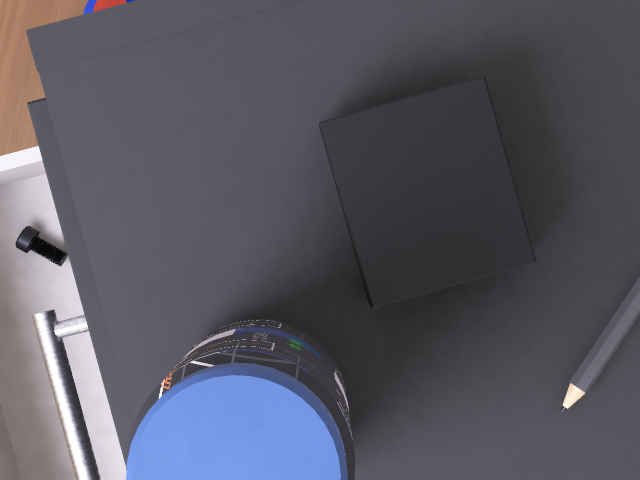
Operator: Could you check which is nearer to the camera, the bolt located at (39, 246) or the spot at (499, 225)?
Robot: spot at (499, 225)
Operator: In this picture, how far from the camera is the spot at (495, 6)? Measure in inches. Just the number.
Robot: 19.0
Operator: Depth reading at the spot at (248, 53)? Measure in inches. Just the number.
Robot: 19.0
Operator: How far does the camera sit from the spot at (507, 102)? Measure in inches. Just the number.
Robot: 19.0
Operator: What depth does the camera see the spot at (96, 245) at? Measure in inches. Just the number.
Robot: 19.1
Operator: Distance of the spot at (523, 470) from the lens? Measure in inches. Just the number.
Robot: 19.2
